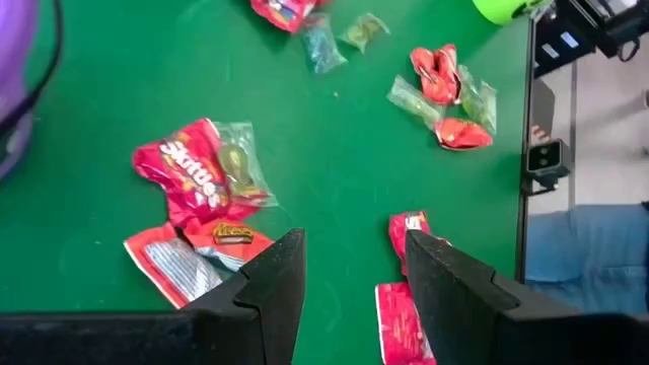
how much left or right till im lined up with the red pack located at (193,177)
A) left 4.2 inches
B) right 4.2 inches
A
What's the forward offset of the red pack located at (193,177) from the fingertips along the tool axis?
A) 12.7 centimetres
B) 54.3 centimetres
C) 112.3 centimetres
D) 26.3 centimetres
A
